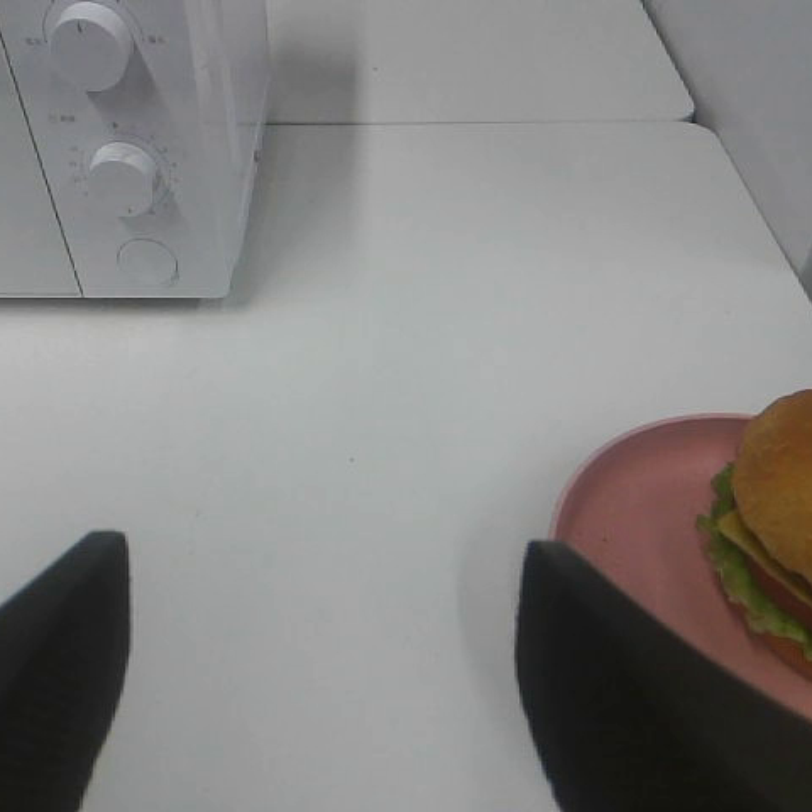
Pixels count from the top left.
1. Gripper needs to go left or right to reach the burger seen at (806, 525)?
right
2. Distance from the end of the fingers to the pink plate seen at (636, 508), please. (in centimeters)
about 33.0 cm
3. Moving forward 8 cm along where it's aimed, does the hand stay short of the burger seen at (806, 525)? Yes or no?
yes
